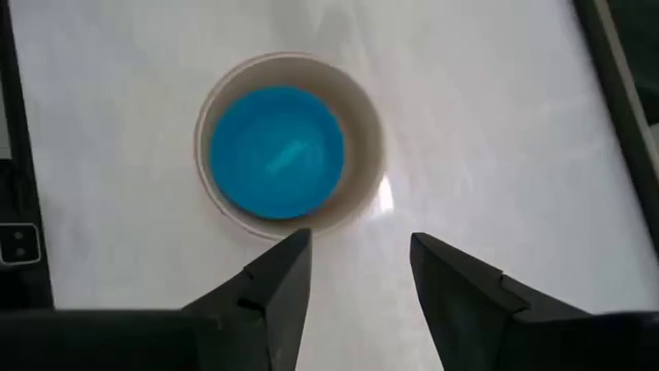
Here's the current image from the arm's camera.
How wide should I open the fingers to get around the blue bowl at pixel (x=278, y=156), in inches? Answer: 4.8 in
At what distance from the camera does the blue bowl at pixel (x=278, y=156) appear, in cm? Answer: 31.0 cm
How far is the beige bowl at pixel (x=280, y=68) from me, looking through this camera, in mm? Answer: 329 mm
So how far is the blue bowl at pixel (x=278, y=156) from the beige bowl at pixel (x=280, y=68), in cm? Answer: 9.0 cm
